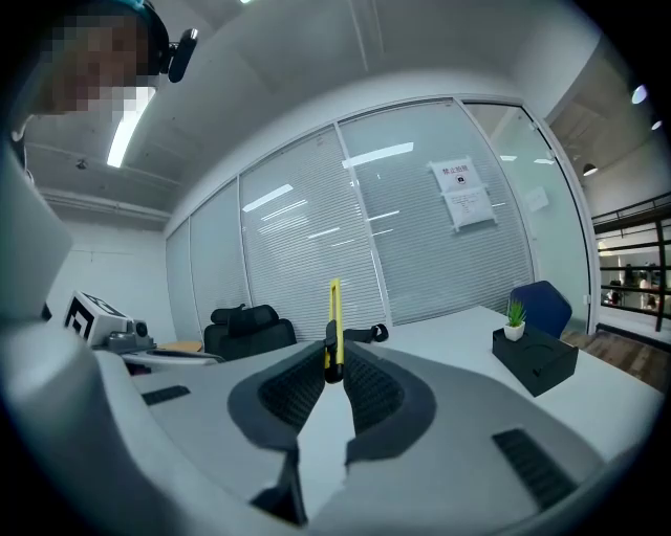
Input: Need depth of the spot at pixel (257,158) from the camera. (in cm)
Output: 125.9
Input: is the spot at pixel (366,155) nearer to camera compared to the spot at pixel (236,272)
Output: Yes.
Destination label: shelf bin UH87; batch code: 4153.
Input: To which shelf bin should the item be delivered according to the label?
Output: Shelf bin UH87
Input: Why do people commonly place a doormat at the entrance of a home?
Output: A doormat allows people to wipe dirt and moisture from their shoes before entering.
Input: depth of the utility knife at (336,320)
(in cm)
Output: 12.5
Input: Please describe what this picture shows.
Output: A fisheye view from a gripper shows a yellow object held between its dark jaws above a white table, with a potted plant on a black box, office chairs and glass partitions with blinds in the background.
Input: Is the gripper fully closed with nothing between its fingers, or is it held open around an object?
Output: The gripper is held partly open around an object.
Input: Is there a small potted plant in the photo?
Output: Yes, there is.
